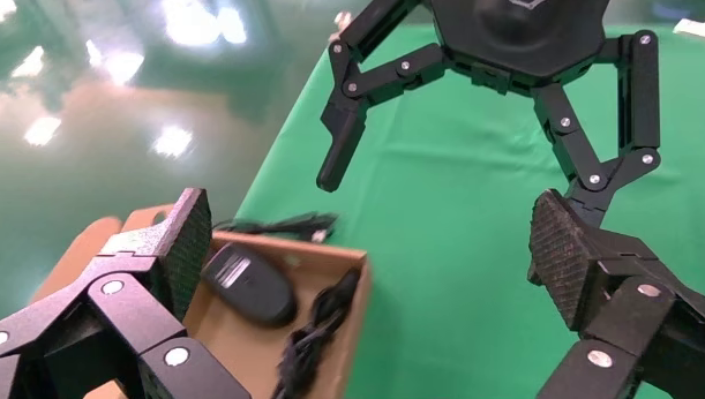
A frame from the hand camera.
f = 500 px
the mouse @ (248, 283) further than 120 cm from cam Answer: No
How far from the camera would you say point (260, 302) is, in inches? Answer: I'd say 20.0 in.
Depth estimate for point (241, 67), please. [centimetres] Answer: Depth: 213.4 cm.
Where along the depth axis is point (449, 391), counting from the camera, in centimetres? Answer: About 45.0 cm from the camera.
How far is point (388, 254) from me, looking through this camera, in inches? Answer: 21.6 in, roughly.
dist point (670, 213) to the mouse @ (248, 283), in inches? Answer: roughly 17.4 in
